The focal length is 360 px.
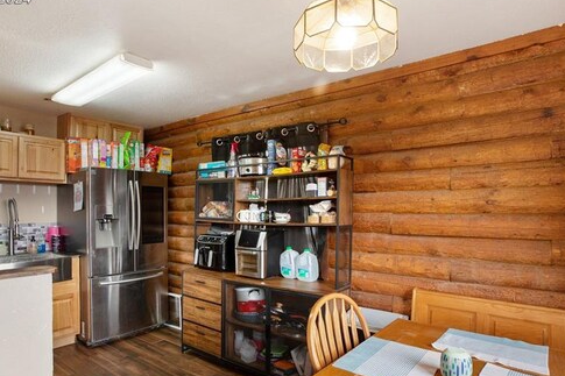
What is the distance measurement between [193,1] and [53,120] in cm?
310

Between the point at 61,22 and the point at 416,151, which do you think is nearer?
the point at 61,22

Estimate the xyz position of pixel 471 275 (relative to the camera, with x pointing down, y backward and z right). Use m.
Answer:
(0.58, -2.40, 1.23)

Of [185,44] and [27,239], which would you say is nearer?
[185,44]

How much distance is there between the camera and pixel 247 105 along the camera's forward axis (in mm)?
3667

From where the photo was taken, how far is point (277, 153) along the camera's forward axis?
318 cm

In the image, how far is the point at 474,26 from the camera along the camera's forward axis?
2.22m

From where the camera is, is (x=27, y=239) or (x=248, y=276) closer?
(x=248, y=276)

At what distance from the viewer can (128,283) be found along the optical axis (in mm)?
3742

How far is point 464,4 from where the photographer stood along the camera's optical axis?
2.00 meters

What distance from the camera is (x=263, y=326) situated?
292 cm

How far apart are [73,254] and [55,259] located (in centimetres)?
22

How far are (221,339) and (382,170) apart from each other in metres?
1.99

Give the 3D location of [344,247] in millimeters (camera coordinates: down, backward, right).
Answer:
(485, -2908, 493)

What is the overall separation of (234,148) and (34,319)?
2287 mm

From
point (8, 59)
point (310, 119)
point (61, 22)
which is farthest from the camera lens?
point (310, 119)

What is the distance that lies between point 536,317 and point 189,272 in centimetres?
271

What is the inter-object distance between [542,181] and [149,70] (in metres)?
2.62

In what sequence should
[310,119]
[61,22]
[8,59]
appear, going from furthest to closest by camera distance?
[310,119] > [8,59] > [61,22]

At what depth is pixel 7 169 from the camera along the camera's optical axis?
3372 millimetres

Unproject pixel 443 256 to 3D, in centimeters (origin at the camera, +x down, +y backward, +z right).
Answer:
(48, -250, 110)

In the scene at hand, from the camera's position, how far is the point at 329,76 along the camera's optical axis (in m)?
2.97

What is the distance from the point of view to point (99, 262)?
354cm
